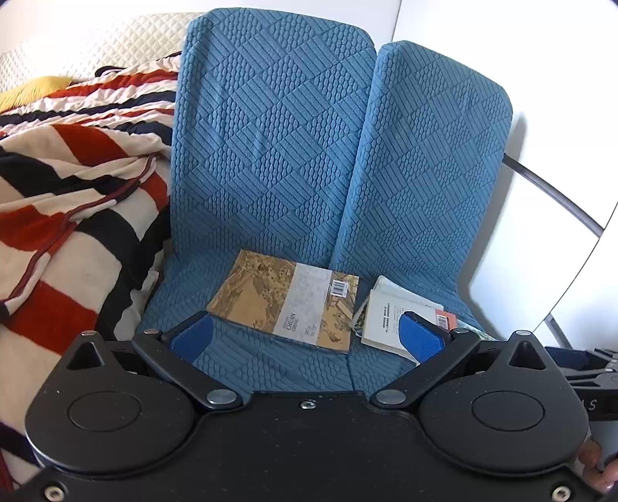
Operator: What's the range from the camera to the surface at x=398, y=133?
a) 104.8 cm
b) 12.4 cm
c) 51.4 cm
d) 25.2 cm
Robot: c
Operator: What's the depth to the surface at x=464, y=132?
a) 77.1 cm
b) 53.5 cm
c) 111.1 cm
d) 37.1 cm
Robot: b
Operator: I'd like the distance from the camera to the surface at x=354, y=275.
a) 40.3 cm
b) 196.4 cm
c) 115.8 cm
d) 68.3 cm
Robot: d
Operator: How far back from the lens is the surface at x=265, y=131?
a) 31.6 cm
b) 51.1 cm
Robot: b
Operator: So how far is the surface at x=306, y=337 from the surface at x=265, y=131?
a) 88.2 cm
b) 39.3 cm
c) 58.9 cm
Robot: b
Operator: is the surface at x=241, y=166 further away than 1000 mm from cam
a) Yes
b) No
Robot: b
